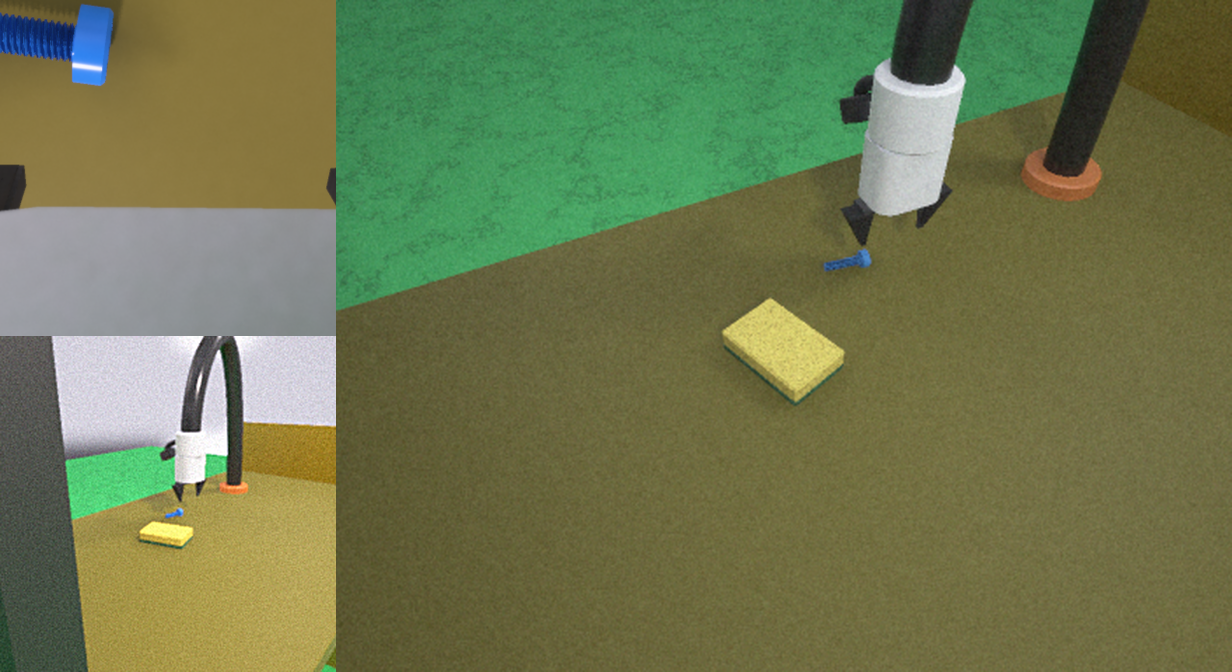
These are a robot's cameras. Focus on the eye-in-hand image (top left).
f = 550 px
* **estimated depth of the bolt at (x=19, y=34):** 12.9 centimeters
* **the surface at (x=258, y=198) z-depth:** 17.1 centimeters
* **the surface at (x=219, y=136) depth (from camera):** 15.9 centimeters
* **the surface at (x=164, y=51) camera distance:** 14.6 centimeters
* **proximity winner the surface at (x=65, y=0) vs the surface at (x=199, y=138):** The surface at (x=65, y=0)
